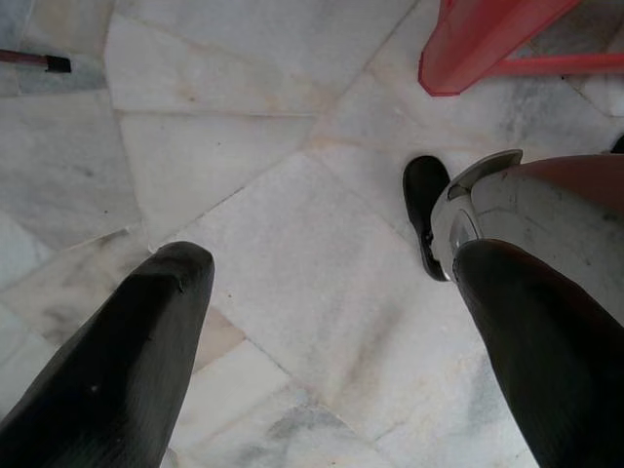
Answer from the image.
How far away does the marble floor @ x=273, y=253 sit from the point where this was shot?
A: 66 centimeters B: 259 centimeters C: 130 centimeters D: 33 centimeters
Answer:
A
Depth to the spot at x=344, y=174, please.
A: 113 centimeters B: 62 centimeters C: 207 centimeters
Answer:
B
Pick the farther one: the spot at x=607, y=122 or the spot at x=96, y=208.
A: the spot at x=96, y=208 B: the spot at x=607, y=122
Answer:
A
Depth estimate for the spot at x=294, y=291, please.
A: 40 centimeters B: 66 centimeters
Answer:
B
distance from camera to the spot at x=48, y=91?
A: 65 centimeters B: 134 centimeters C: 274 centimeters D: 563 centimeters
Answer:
A
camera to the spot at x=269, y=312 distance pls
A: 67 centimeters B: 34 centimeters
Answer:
A
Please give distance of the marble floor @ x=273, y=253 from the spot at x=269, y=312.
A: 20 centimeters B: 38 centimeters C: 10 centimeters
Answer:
C
